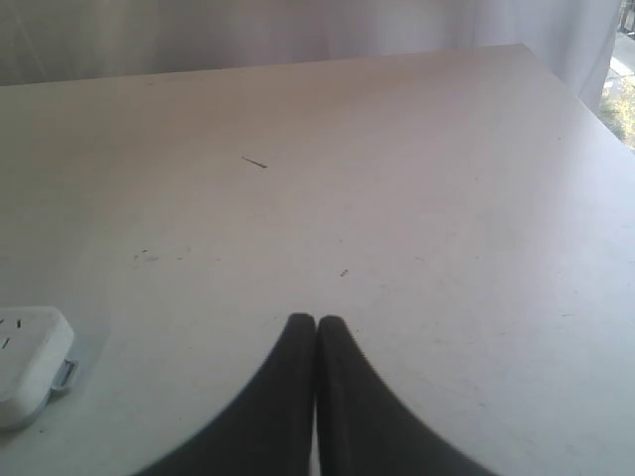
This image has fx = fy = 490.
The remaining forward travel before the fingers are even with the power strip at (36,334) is 129mm.
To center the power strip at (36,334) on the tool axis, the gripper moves 150mm to the left and 82mm down.
